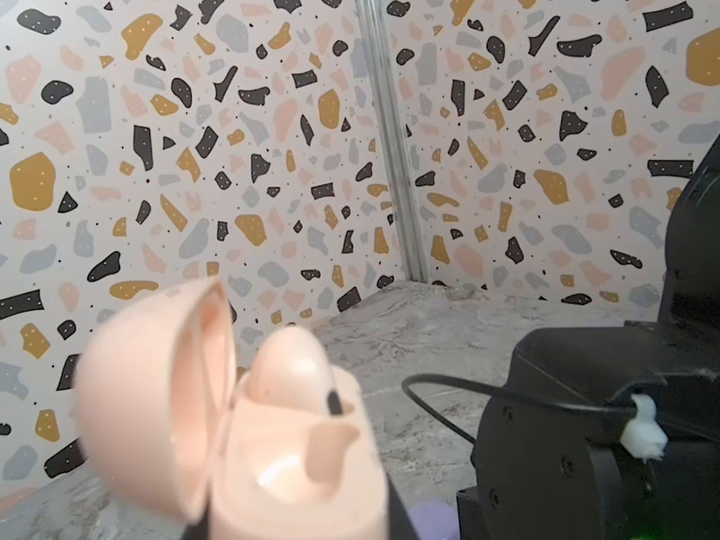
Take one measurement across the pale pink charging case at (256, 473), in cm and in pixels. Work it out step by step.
True size ≈ 3.4 cm
Opposite edges: (186, 522), (362, 400)
Apparent size = √((362 − 186)² + (522 − 400)²) = 214 px
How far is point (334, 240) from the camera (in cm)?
95.7
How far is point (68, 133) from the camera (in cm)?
67.4
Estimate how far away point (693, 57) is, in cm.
67.3
